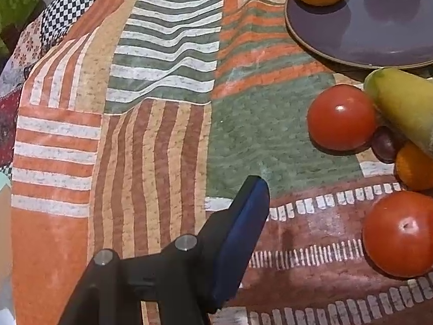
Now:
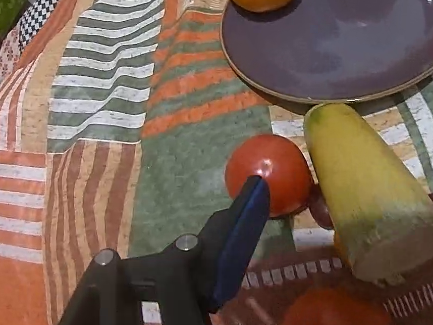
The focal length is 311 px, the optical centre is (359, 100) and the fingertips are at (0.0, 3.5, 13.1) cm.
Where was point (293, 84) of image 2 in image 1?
[354, 55]
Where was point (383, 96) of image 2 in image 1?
[421, 66]
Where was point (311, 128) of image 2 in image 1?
[376, 82]
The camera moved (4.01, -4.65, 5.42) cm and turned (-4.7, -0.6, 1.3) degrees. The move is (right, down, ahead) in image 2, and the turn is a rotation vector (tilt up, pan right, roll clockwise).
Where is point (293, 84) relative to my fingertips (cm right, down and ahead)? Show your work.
Match in image 1: (354, 55)
Lens distortion: small
With the camera's turn undone = (354, 55) rotated by (4.7, 0.6, -1.3) degrees = (356, 29)
Disparity in x = 356 - 293 = 63 px
Pixels from centre = 356 - 359 = -3 px
Depth = (focal length × move right - pixels from centre × move ahead) / disparity = (311 × 4.01 - (-3) × 5.42) / 63 = (1247.11 - (-16.26)) / 63 = 1263.37 / 63 = 20.1 cm
Right of the camera = (x - centre x) × depth / focal length = (293 - 359) × 20.1 / 311 = -4.3 cm
Down from the camera = (y - centre y) × depth / focal length = (84 - 100) × 20.1 / 311 = -1.0 cm
From the fingertips = (right, down, depth) - fingertips = (-4.3, -1.0, 20.1) - (0.0, 3.5, 13.1) = (-4.3, -4.5, 7.0) cm
Would the fingertips close on that exact spot? no
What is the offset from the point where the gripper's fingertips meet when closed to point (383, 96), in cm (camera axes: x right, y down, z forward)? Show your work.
Match in image 1: (421, 66)
Lens distortion: small
With the camera's turn undone = (421, 66) rotated by (4.7, 0.6, -1.3) degrees = (424, 38)
Disparity in y = 38 - 96 = -58 px
Pixels from centre = 38 - 100 = -62 px
Depth = (focal length × move down - pixels from centre × move ahead) / disparity = (311 × (-4.65) - (-62) × 5.42) / (-58) = (-1446.15 - (-336.04)) / (-58) = -1110.11 / (-58) = 19.1 cm
Right of the camera = (x - centre x) × depth / focal length = (383 - 359) × 19.1 / 311 = 1.5 cm
Down from the camera = (y - centre y) × depth / focal length = (96 - 100) × 19.1 / 311 = -0.2 cm
From the fingertips = (right, down, depth) - fingertips = (1.5, -0.2, 19.1) - (0.0, 3.5, 13.1) = (1.5, -3.7, 6.0) cm
Would the fingertips close on that exact spot? no
